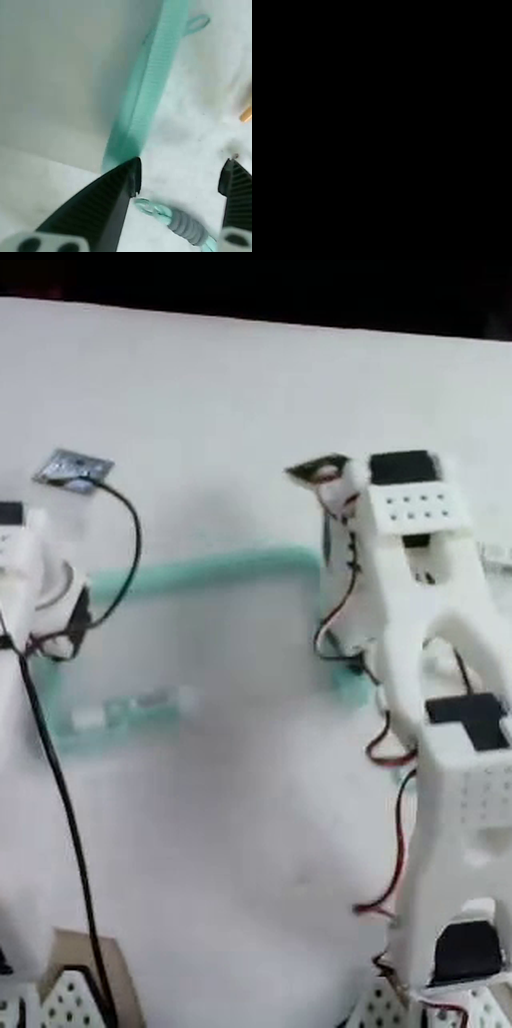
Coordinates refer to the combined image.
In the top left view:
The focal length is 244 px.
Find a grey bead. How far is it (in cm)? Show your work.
Position in the image: (182, 224)
Endpoints: (172, 217), (206, 239)
Span in the image = sqrt((206 - 172)**2 + (239 - 217)**2) = 40 px
Physical span ~ 3.3 cm
Distance from the camera = focal length * physical span / span in the image = 244 * 3.3 / 40 = 20.1 cm
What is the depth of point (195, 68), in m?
0.121
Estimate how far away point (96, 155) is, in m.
0.166
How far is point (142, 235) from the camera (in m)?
0.215
